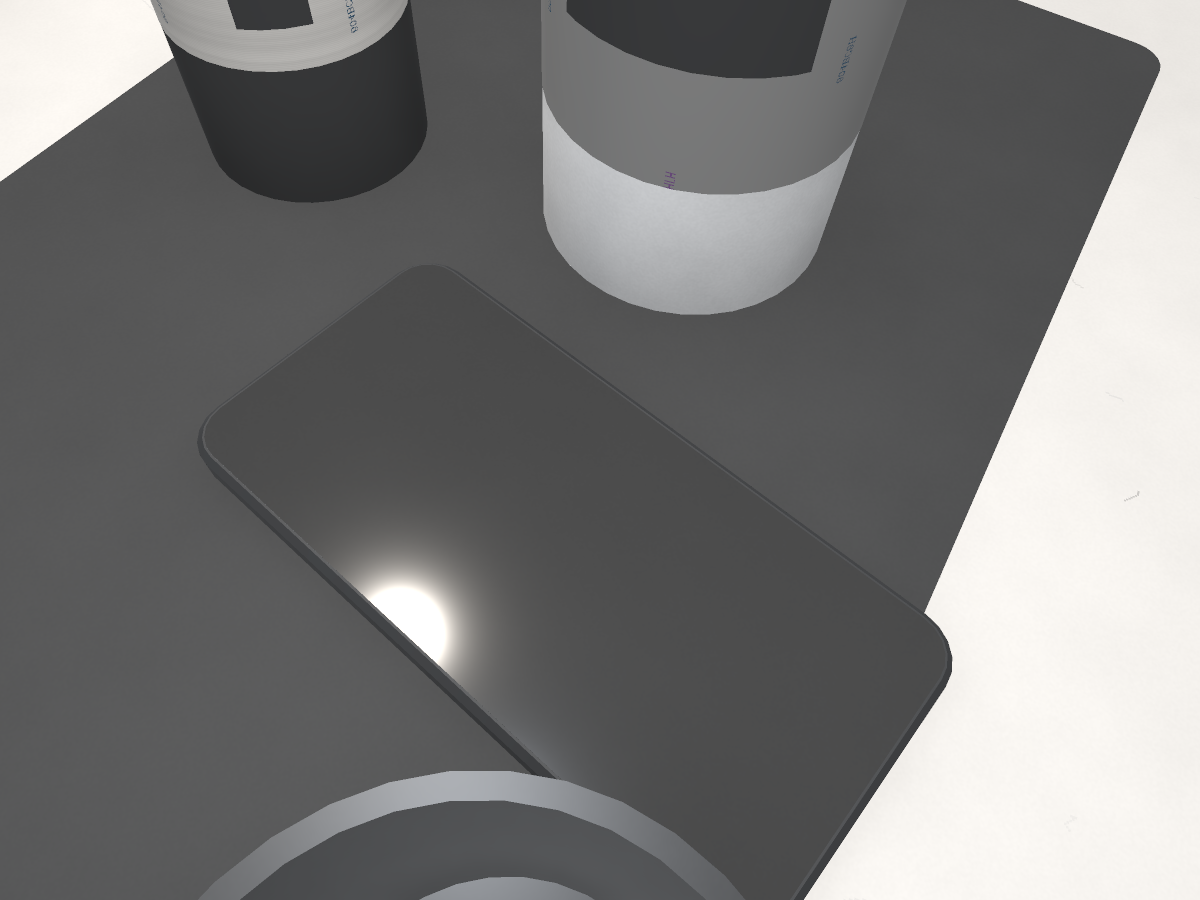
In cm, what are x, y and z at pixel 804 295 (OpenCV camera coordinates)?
(5.2, -4.0, 23.3)

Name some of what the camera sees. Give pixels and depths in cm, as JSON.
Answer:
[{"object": "phone", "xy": [584, 576], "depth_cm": 18.1}]

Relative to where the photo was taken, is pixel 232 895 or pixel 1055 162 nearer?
pixel 232 895

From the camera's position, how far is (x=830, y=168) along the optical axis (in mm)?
201

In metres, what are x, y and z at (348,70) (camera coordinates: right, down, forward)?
(-0.059, -0.089, 0.214)

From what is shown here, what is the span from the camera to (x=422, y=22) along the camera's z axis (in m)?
0.283

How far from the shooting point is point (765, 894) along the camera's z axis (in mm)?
153

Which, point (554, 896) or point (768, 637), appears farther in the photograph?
point (768, 637)

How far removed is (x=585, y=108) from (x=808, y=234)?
0.064 metres

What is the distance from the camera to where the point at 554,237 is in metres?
0.235

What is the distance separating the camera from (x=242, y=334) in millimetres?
218

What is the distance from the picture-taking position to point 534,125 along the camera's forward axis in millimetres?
261

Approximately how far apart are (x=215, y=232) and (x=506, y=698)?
14.7cm

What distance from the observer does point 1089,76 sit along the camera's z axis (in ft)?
0.933

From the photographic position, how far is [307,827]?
0.303 ft

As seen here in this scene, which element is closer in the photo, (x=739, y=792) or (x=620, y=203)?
(x=739, y=792)

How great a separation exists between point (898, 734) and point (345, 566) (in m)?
0.110

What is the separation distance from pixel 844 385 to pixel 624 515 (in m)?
0.068
